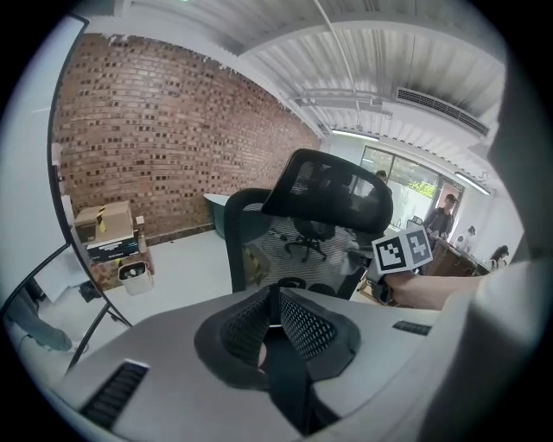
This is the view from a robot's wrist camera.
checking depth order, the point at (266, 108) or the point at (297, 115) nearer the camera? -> The point at (266, 108)
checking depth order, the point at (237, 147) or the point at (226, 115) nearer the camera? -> The point at (226, 115)
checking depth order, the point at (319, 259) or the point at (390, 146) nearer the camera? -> The point at (319, 259)
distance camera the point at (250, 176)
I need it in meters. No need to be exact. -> ~2.0m
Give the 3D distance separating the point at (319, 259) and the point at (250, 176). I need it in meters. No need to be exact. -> ~1.9m
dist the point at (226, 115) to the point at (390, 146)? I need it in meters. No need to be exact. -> ~3.5m
